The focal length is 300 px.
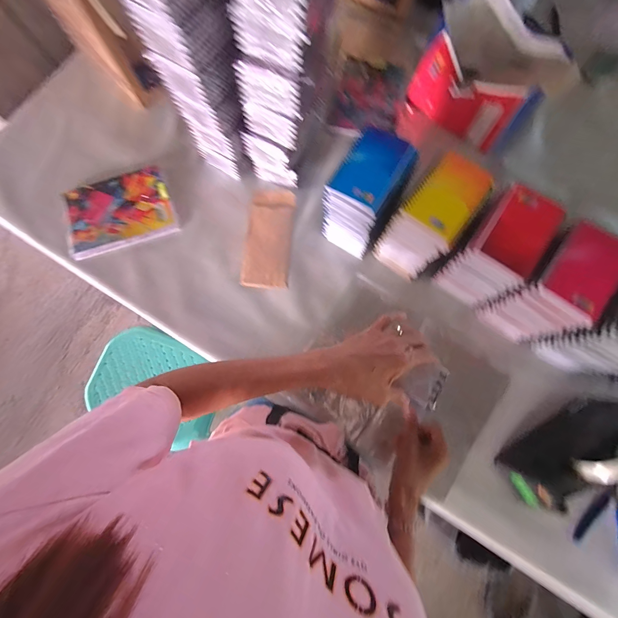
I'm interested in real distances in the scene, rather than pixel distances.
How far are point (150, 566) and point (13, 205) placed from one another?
0.719 metres

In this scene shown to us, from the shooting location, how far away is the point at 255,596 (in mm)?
176

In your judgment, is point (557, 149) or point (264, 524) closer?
point (264, 524)

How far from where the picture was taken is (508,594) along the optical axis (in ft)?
3.428

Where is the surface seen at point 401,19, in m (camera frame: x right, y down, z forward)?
(0.200, -0.625, 0.653)

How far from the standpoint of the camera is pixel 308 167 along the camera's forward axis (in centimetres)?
60.2

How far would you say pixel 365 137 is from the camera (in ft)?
1.530

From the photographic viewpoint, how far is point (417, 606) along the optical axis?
240 mm

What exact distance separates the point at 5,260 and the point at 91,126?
110.6cm

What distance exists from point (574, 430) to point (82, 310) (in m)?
1.639

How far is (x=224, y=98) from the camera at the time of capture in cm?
45.4

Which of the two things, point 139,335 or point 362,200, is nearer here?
point 362,200

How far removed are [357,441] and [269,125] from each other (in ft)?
1.756

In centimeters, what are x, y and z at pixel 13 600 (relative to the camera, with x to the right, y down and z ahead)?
(-12.9, 12.8, 13.2)

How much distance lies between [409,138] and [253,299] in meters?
0.477

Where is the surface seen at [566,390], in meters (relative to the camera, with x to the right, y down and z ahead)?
(0.437, 0.138, 0.513)

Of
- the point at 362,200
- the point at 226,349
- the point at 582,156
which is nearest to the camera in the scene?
the point at 362,200

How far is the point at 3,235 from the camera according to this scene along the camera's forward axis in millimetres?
1289

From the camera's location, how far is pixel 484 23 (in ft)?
1.887

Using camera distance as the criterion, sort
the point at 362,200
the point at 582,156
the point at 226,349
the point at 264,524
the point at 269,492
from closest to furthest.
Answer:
the point at 264,524
the point at 269,492
the point at 362,200
the point at 226,349
the point at 582,156

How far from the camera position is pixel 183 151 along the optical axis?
0.627 m

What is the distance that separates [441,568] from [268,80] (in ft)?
4.801
